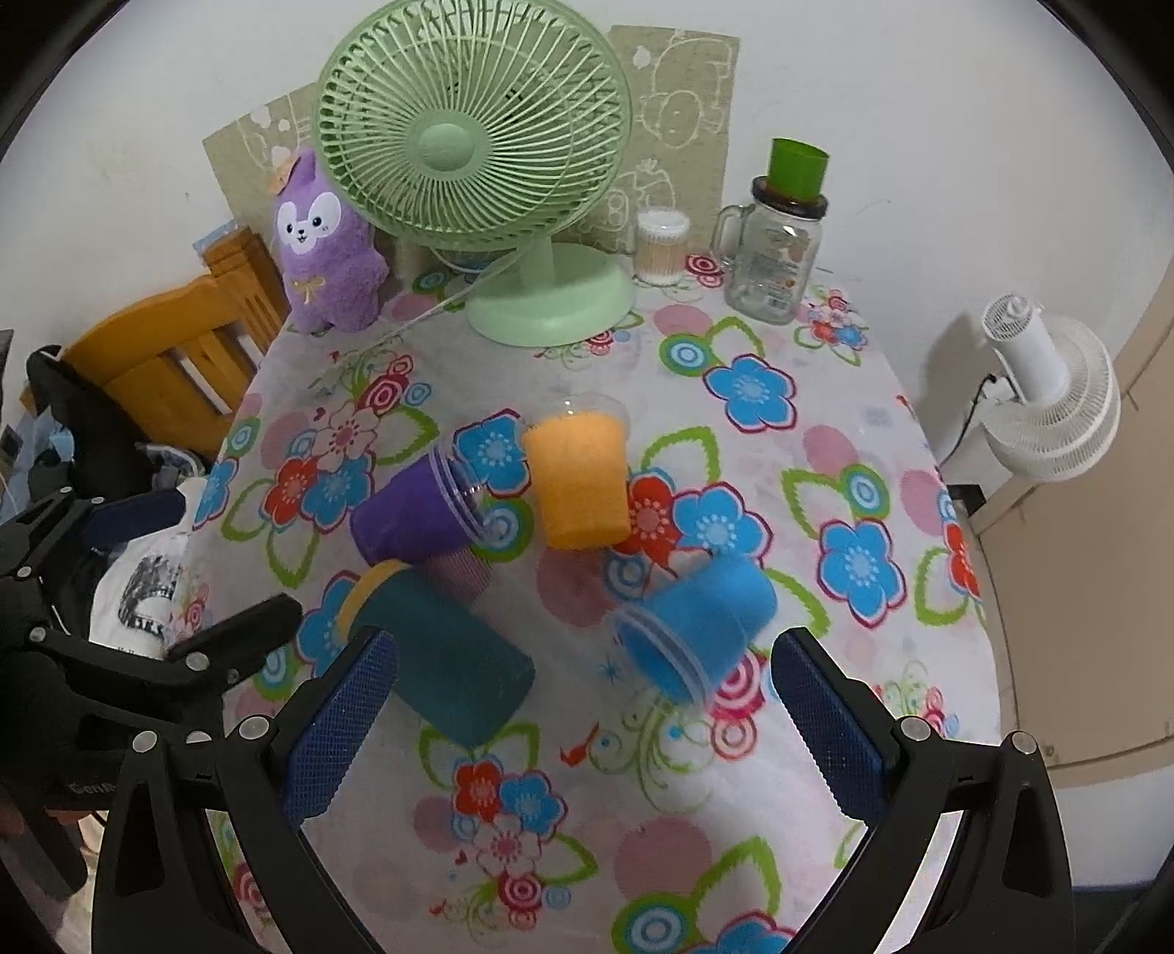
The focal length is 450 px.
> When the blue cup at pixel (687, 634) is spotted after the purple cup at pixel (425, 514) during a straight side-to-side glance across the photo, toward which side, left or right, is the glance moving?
right
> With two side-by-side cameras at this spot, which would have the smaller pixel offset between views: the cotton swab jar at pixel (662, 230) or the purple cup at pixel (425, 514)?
the cotton swab jar
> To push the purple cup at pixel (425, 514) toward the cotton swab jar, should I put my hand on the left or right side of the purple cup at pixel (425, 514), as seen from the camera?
left
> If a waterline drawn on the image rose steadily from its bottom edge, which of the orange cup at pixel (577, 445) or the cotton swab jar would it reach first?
the orange cup
